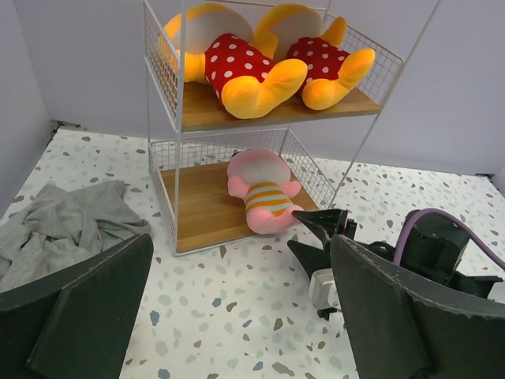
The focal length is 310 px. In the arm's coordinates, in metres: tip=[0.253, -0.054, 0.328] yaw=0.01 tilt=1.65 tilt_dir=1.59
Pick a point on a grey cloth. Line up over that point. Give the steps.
Grey cloth: at (65, 227)
Going straight down, the gripper lands: below the picture
Error right in the picture ≈ -0.210 m
Error up in the picture ≈ 0.184 m
Picture right, in the arm's axes = (cos(yaw), sin(yaw)) = (cos(0.01), sin(0.01)) = (1.000, 0.010)
Picture up, in the arm's axes = (-sin(yaw), cos(yaw)) = (-0.010, 1.000)
Move = error right × picture right + error up × picture up = -0.210 × (1.000, 0.010) + 0.184 × (-0.010, 1.000) = (-0.212, 0.182) m
Target = tip + move = (0.253, -0.054) + (-0.212, 0.182) = (0.041, 0.128) m
Distance to move = √((-0.212)² + 0.182²) = 0.279 m
Lined up to begin with (within 0.02 m)? 0.279 ≥ 0.02, so no
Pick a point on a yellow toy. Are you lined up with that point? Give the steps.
Yellow toy: at (223, 58)
Going straight down, the gripper lands: below the picture
Error right in the picture ≈ -0.024 m
Error up in the picture ≈ 0.239 m
Picture right, in the arm's axes = (cos(yaw), sin(yaw)) = (cos(0.01), sin(0.01)) = (1.000, 0.010)
Picture up, in the arm's axes = (-sin(yaw), cos(yaw)) = (-0.010, 1.000)
Move = error right × picture right + error up × picture up = -0.024 × (1.000, 0.010) + 0.239 × (-0.010, 1.000) = (-0.026, 0.239) m
Target = tip + move = (0.253, -0.054) + (-0.026, 0.239) = (0.227, 0.185) m
Distance to move = √((-0.026)² + 0.239²) = 0.240 m
Lined up (within 0.02 m)? 0.240 ≥ 0.02, so no
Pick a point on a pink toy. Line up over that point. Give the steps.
Pink toy: at (258, 174)
Going straight down, the gripper lands: below the picture
Error right in the picture ≈ 0.060 m
Error up in the picture ≈ 0.331 m
Picture right, in the arm's axes = (cos(yaw), sin(yaw)) = (cos(0.01), sin(0.01)) = (1.000, 0.010)
Picture up, in the arm's axes = (-sin(yaw), cos(yaw)) = (-0.010, 1.000)
Move = error right × picture right + error up × picture up = 0.060 × (1.000, 0.010) + 0.331 × (-0.010, 1.000) = (0.057, 0.332) m
Target = tip + move = (0.253, -0.054) + (0.057, 0.332) = (0.310, 0.278) m
Distance to move = √(0.057² + 0.332²) = 0.337 m
Lined up to begin with (within 0.02 m)? 0.337 ≥ 0.02, so no
